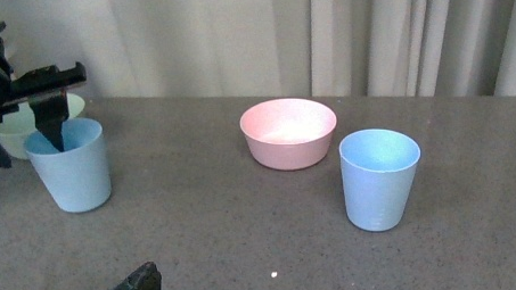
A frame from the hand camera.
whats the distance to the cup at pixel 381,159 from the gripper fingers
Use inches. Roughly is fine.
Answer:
Around 15 in.
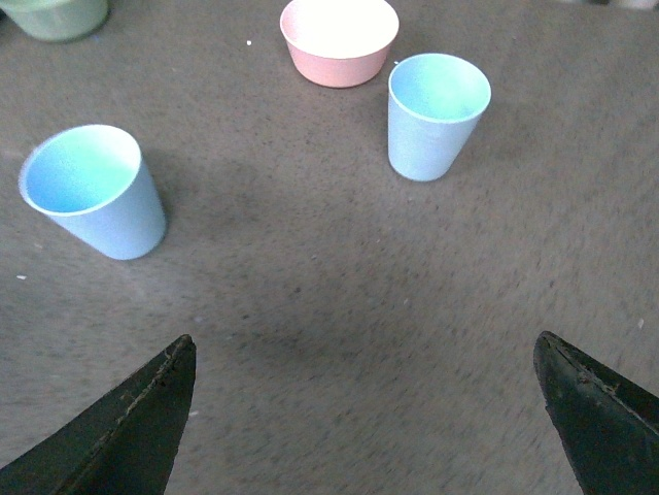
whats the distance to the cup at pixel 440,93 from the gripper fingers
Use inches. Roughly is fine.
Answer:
Around 12 in.
